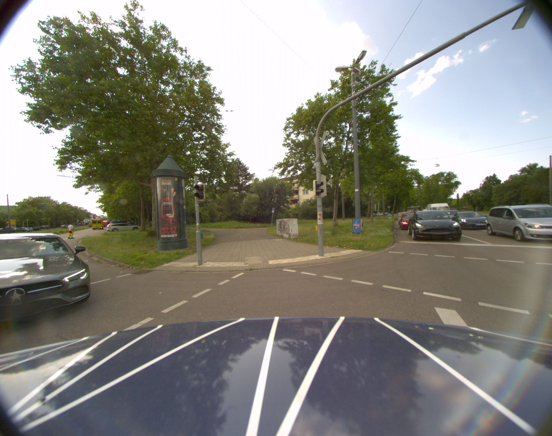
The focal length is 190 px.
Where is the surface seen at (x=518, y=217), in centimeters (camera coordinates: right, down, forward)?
(1177, -14, 946)

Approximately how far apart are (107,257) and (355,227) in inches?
538

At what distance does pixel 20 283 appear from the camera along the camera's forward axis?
3.12m

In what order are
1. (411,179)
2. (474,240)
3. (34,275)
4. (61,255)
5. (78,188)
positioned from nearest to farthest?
(34,275) → (61,255) → (474,240) → (78,188) → (411,179)

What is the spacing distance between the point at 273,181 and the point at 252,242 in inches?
809

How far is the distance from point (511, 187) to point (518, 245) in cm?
6189

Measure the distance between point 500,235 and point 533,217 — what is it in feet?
4.62

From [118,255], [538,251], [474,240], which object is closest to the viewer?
[538,251]

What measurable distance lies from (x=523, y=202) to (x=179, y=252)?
72447 mm

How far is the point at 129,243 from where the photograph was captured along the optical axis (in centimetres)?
1363

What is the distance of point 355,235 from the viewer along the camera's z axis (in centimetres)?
1254

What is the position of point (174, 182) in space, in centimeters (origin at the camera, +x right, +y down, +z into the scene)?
(-556, -206, 1051)

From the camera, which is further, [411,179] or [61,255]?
[411,179]

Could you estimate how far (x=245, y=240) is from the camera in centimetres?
1489

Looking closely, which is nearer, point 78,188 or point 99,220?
point 78,188

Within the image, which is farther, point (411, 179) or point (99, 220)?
point (99, 220)

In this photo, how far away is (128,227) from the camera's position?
107ft

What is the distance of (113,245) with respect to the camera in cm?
1317

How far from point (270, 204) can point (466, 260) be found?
90.3 feet

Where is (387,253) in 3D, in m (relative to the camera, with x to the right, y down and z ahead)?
(4.70, 1.39, 8.24)

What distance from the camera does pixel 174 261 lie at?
27.1 feet

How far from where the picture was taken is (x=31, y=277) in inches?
132

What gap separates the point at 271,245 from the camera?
1214 centimetres
